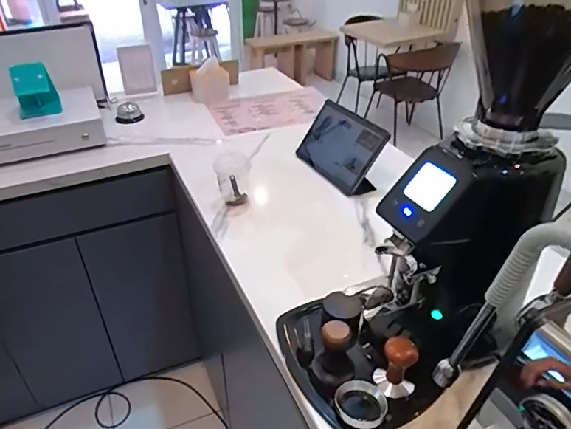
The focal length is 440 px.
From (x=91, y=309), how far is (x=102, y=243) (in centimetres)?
25.0

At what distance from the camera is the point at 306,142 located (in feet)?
3.961

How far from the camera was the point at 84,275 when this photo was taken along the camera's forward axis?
52.18 inches

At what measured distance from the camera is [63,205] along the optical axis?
1.169 meters

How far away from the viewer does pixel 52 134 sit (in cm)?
114.8

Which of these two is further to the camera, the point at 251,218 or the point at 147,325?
the point at 147,325

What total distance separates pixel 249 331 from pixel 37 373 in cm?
75.5

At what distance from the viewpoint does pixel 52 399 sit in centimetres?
150.3

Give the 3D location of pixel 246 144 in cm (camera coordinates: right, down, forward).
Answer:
(-11.6, -20.7, 131.6)

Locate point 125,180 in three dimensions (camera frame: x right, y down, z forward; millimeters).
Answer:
(-451, -96, 1223)

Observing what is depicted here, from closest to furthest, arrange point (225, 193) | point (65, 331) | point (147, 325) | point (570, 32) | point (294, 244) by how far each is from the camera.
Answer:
point (570, 32) → point (294, 244) → point (225, 193) → point (65, 331) → point (147, 325)

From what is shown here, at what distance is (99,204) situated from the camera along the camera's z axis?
121.9 cm

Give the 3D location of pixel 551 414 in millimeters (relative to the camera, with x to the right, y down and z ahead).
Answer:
(219, 166, 379)

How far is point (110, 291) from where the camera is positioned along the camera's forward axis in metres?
1.445

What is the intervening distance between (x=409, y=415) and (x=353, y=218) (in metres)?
0.450

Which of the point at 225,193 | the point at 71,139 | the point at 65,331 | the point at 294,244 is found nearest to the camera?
the point at 294,244

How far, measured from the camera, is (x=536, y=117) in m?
0.520

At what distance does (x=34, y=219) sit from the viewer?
3.762 ft

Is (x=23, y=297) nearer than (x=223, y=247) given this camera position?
No

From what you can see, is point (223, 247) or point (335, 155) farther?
point (335, 155)

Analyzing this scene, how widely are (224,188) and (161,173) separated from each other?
314 millimetres

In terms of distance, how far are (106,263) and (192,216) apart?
0.313 metres

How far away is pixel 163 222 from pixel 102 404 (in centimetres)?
74.7
